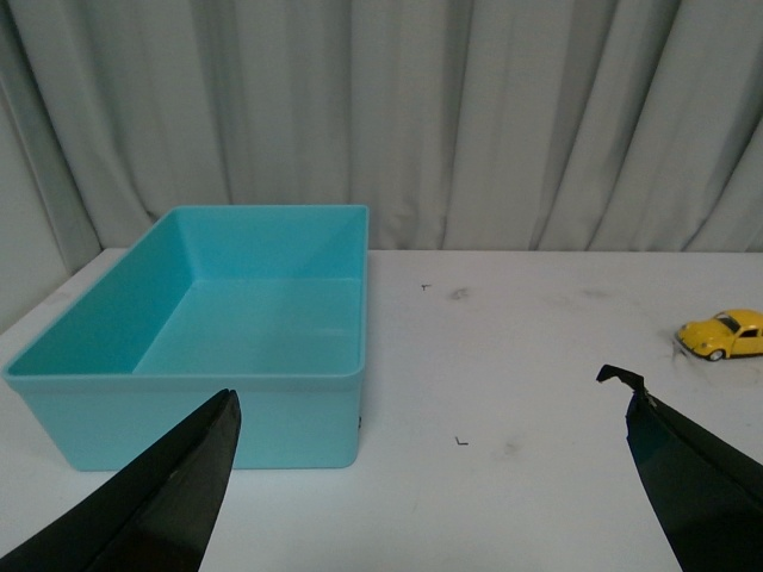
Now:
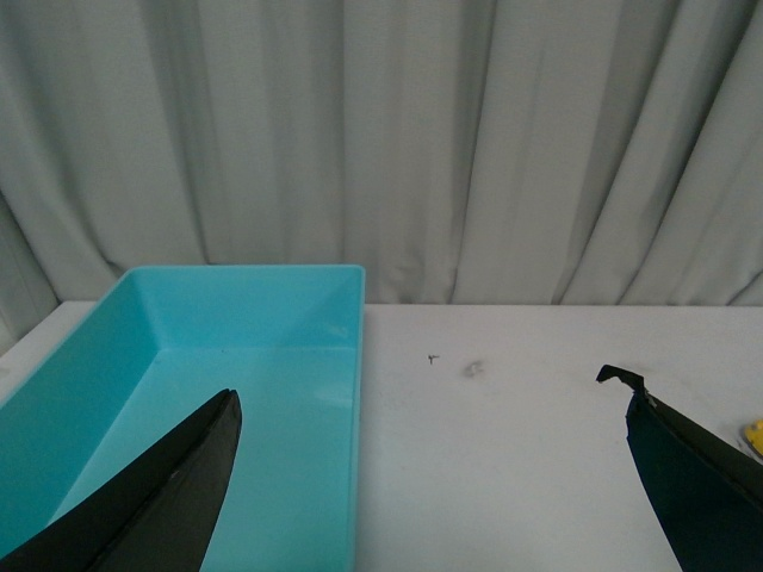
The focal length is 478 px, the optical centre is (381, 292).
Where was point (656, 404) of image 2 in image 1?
on the gripper
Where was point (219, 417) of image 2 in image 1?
on the gripper
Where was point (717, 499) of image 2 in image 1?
on the gripper
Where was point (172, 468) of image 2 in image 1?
on the gripper
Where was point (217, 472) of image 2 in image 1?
on the gripper
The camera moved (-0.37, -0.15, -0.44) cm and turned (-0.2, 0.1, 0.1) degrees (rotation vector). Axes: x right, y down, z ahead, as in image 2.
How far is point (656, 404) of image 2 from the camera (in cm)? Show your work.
Match in image 1: it moves with the camera, so can't triangulate
Estimated depth ≈ 9.2 cm
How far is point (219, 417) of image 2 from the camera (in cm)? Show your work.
Match in image 1: it moves with the camera, so can't triangulate
Estimated depth ≈ 8.8 cm
